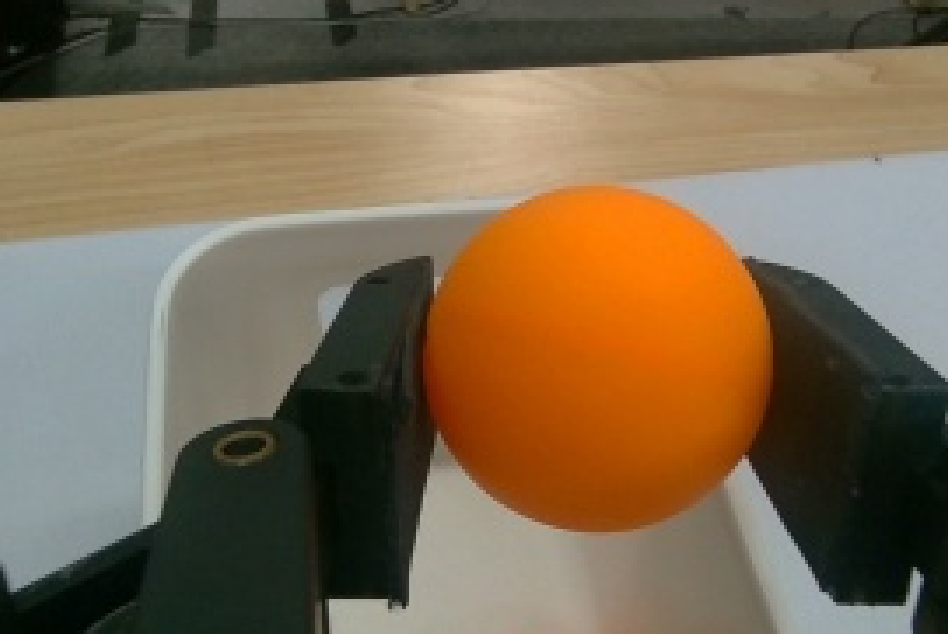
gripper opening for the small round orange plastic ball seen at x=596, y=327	0.041 meters.
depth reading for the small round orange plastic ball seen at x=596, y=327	0.083 meters.
